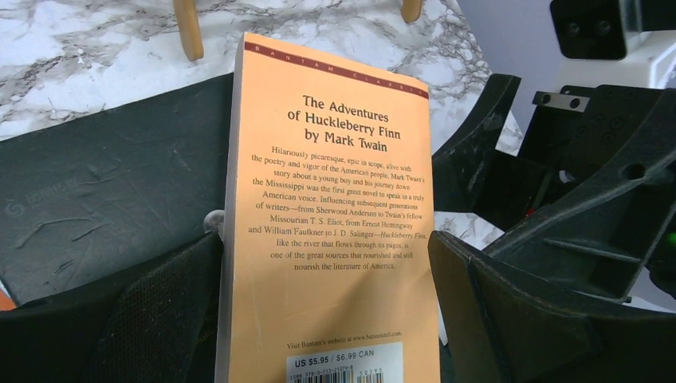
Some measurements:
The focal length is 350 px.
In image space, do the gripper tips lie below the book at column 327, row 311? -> No.
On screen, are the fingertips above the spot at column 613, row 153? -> No.
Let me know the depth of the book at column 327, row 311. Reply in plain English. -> The range from the camera to the book at column 327, row 311 is 14.7 cm.
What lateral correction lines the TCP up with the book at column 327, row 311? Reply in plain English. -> The left-right offset of the book at column 327, row 311 with respect to the end effector is 0.1 cm right.
